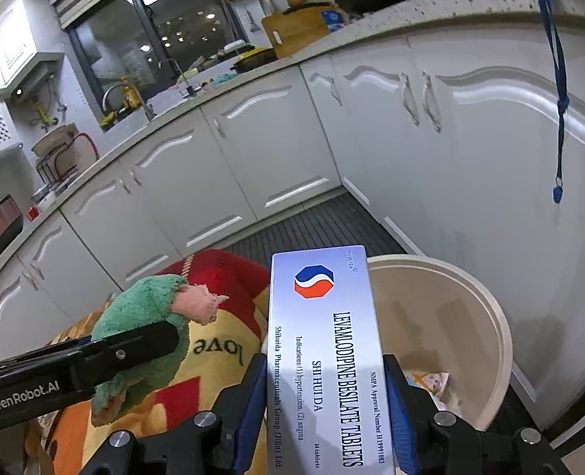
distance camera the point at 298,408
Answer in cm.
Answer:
~9.2cm.
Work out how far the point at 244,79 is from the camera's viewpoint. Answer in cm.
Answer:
~115.2cm.
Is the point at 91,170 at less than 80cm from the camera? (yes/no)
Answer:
No.
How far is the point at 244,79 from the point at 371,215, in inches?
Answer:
~32.5in.
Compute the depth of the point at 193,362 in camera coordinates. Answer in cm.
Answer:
~24.8cm.
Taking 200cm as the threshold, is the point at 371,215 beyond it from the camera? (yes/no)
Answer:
No.
